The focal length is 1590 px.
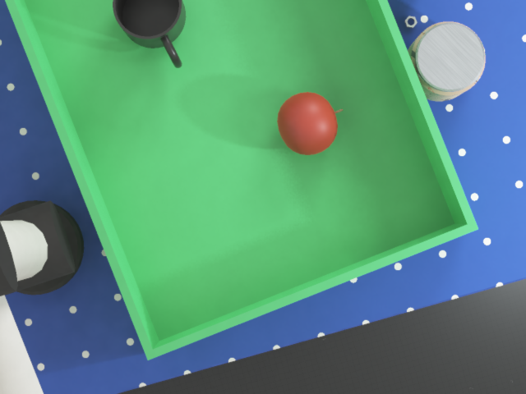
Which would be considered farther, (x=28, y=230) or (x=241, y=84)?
(x=241, y=84)

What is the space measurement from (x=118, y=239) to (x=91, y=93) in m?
0.18

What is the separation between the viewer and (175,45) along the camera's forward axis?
1909 mm

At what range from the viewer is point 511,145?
6.269 ft

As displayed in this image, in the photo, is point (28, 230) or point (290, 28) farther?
point (290, 28)

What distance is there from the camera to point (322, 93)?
6.261 feet

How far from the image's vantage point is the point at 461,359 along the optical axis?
259.1 cm

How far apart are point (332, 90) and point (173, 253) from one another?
0.896ft

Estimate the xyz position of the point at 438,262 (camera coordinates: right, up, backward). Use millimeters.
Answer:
(210, -78, -1909)

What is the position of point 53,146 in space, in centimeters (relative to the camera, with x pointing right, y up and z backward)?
(-25.2, 6.1, -191.1)

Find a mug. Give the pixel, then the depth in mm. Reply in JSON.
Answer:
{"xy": [152, 23], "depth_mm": 1905}

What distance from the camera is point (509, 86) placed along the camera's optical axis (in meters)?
1.91

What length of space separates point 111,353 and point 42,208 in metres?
0.23

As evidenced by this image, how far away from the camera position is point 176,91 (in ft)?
6.26

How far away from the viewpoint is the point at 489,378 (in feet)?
8.50

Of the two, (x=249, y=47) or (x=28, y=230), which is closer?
(x=28, y=230)

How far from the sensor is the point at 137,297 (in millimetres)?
1851

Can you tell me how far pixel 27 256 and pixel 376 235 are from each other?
1.572 feet
